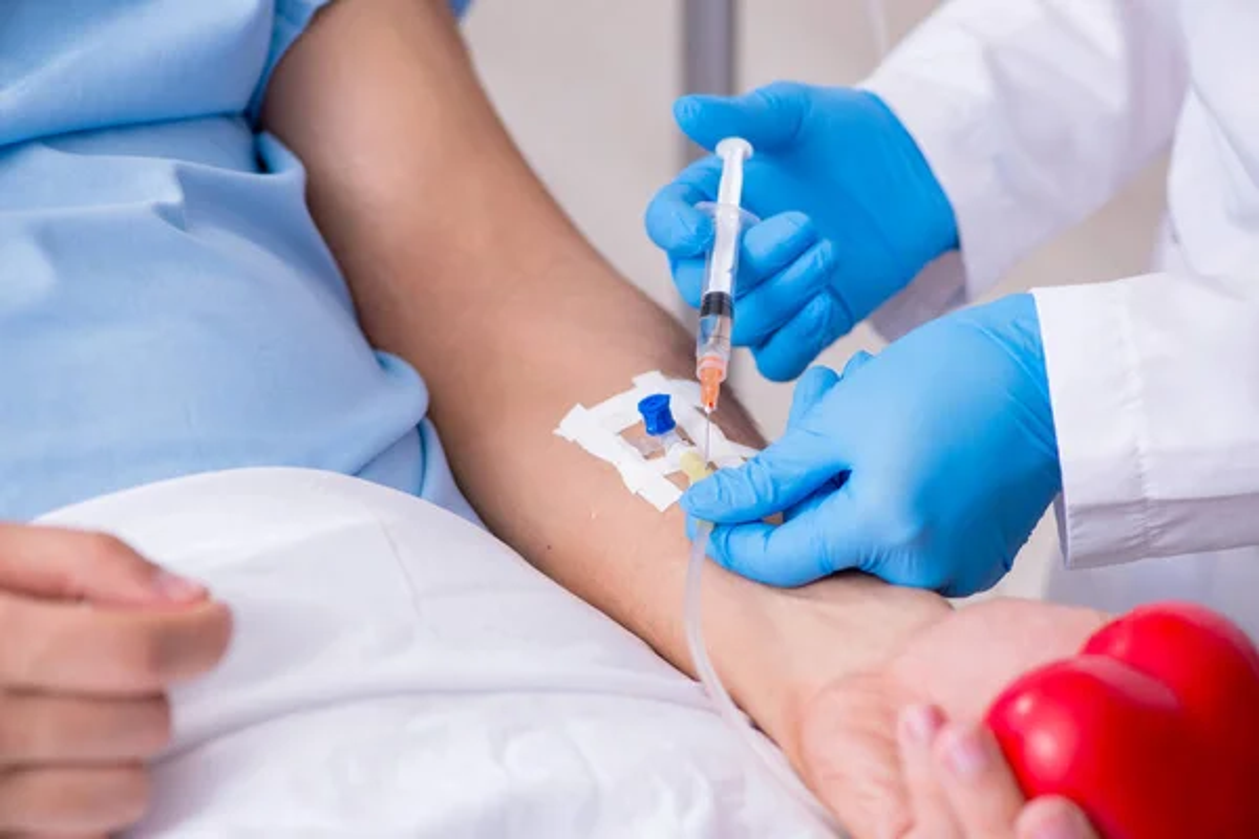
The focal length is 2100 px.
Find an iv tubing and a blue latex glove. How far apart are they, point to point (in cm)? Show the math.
Iv tubing: at (724, 697), depth ≈ 69.4 cm
Blue latex glove: at (901, 462), depth ≈ 75.2 cm
Difference in the image plane ≈ 10.1 cm
Depth difference = 75.2 - 69.4 = 5.8 cm
Total distance = sqrt(difference in the image plane^2 + depth difference^2) = sqrt(10.1^2 + 5.8^2) = 11.6 cm
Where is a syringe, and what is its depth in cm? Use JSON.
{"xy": [720, 275], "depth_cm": 82.6}
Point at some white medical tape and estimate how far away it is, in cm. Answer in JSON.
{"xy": [632, 460], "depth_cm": 79.9}
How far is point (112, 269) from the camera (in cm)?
74.2
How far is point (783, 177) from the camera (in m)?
0.940
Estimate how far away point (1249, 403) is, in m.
0.772
